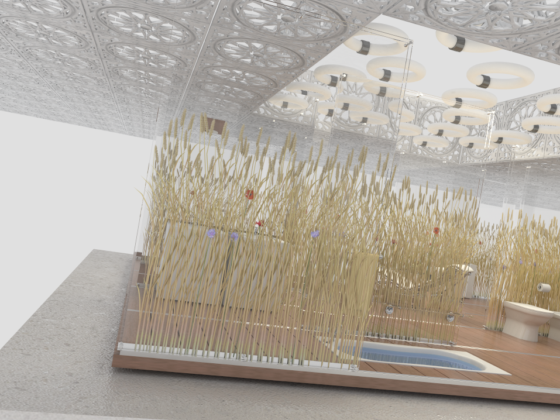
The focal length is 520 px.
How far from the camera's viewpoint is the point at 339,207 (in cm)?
392

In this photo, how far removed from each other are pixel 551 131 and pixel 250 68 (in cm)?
599

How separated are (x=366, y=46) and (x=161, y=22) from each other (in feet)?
7.54

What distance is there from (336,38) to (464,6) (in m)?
0.94

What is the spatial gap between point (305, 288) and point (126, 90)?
654cm

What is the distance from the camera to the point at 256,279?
3775mm

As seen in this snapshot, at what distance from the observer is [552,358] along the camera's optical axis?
5.90 meters

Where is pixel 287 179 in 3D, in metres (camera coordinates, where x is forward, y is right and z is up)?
(3.81, 0.06, 0.22)

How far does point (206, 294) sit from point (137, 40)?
11.8 ft

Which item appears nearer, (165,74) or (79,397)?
(79,397)

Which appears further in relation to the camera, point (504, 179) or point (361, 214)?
point (504, 179)

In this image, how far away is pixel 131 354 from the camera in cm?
359

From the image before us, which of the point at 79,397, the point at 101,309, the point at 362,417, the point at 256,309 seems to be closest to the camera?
the point at 79,397

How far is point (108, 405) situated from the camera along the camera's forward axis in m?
3.05

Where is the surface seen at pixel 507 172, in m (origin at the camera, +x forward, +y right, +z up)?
(11.15, 4.89, 0.80)

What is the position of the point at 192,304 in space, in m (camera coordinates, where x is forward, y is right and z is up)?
(3.67, -0.62, -0.67)

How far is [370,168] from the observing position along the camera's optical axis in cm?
397

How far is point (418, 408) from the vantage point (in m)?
3.92

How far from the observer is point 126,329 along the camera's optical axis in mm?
3560

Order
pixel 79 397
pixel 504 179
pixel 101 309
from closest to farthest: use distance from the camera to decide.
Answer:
pixel 79 397 → pixel 101 309 → pixel 504 179

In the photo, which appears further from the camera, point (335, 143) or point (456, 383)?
point (456, 383)

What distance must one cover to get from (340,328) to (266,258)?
0.80 meters

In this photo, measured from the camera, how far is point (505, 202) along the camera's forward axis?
23.8 ft
